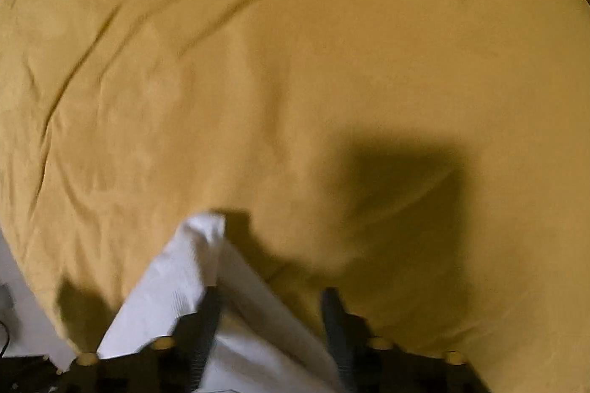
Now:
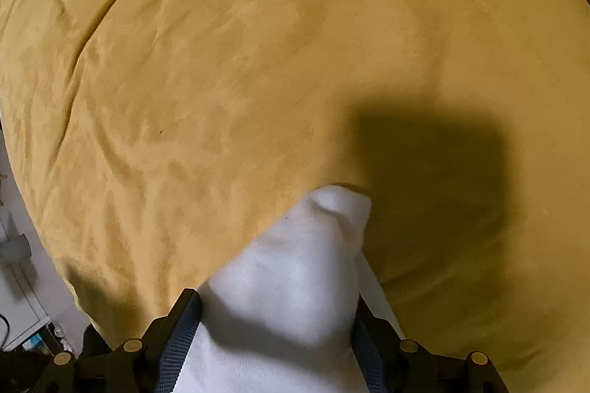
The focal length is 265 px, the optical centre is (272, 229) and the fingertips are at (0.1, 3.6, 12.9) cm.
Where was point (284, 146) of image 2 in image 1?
[180, 185]
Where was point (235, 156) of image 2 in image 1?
[152, 196]
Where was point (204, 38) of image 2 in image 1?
[127, 112]
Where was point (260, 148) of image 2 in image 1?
[165, 189]
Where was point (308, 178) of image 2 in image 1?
[197, 206]
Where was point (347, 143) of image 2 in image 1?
[217, 179]
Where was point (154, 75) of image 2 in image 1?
[99, 142]
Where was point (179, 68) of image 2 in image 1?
[114, 136]
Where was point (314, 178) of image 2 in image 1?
[201, 206]
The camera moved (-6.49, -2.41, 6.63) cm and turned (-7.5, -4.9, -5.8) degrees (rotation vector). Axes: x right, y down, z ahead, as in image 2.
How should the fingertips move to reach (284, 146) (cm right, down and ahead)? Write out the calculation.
Match in image 1: (180, 185)
Lens distortion: too large to triangulate
Depth ~ 15.7 cm
Right of the camera ~ 0.8 cm
Down from the camera ~ -5.1 cm
Offset = (right, down, depth) - fingertips = (0.8, -5.1, 15.7) - (0.1, 3.6, 12.9) = (0.7, -8.7, 2.8) cm
If I closed now, would that point be between the fingertips? no
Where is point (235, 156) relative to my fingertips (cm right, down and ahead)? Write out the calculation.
Match in image 1: (152, 196)
Lens distortion: too large to triangulate
Depth ~ 16.9 cm
Right of the camera ~ -2.4 cm
Down from the camera ~ -4.8 cm
Offset = (right, down, depth) - fingertips = (-2.4, -4.8, 16.9) - (0.1, 3.6, 12.9) = (-2.5, -8.4, 4.0) cm
If I closed now, would that point be between the fingertips? no
